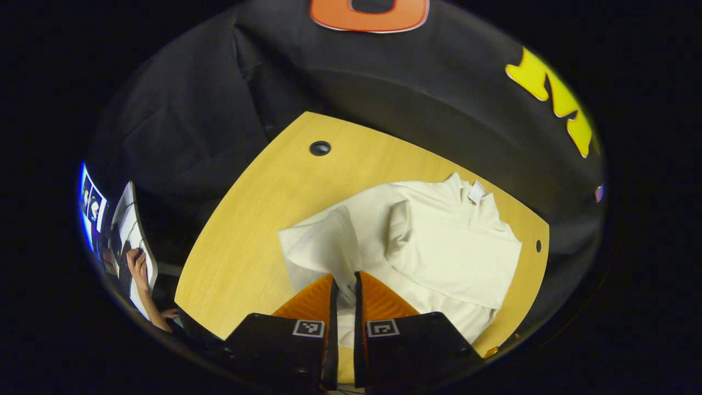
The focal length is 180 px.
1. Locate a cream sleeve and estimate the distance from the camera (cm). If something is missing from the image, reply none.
(329, 249), 15cm
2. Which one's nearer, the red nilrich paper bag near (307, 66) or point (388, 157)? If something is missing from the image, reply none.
none
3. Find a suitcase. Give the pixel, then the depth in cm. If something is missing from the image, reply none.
none
